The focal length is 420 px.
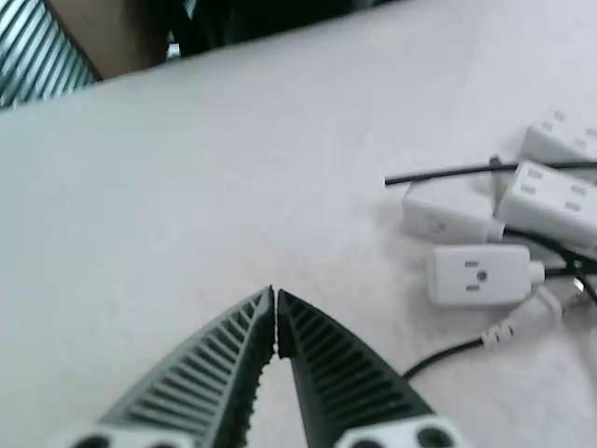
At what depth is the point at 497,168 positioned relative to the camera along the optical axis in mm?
268

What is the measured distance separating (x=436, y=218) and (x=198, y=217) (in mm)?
165

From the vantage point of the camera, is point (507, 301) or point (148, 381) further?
point (507, 301)

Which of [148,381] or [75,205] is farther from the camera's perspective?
[75,205]

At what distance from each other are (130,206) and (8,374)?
136mm

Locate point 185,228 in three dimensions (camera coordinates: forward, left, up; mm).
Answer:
(304, 83, -3)

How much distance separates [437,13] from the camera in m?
0.393

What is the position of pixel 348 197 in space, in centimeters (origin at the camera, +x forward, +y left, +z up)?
(28.9, -3.4, 1.8)

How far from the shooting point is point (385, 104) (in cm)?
33.7

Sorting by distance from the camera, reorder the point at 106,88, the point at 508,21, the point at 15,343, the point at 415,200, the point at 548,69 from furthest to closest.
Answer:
the point at 106,88 > the point at 508,21 > the point at 548,69 > the point at 15,343 > the point at 415,200

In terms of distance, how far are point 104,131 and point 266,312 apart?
35.0cm

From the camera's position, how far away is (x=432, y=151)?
0.298 metres

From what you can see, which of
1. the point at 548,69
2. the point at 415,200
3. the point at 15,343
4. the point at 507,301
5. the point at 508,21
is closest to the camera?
the point at 507,301

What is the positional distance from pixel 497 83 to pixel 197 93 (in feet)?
0.857

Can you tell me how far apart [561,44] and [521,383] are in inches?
10.84

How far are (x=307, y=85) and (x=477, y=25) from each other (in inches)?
6.18

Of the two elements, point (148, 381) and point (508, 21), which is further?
point (508, 21)

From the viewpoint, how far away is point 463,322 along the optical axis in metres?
0.223

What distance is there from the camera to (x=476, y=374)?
20.6cm

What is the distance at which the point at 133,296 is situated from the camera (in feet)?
0.910

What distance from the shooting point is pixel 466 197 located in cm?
24.7

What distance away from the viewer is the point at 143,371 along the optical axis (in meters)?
0.245

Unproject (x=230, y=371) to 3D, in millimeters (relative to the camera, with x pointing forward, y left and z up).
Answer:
(94, 15, -33)
